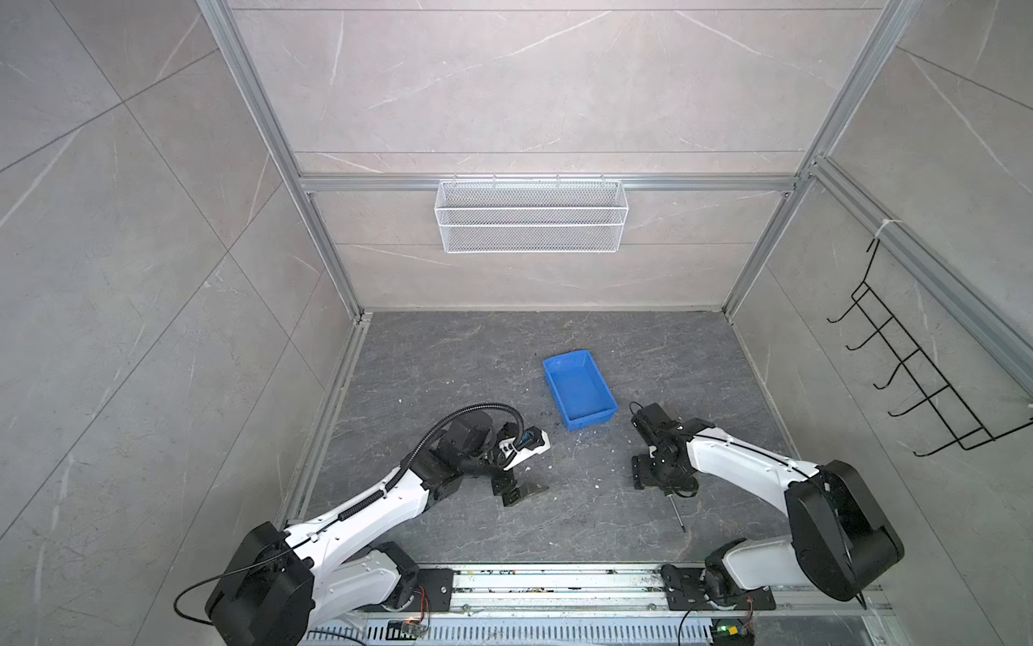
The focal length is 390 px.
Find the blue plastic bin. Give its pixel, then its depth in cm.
(583, 397), 104.1 cm
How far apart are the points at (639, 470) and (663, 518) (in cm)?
13.4
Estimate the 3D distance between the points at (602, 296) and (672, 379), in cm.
33.5
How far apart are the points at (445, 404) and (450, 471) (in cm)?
42.6
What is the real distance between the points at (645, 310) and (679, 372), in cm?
26.0
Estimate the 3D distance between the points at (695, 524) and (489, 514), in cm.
43.8
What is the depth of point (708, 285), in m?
1.211
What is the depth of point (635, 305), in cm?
127.5
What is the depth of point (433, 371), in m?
1.089
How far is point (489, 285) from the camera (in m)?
1.198
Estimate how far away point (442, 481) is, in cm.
58.9
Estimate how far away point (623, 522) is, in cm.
83.4
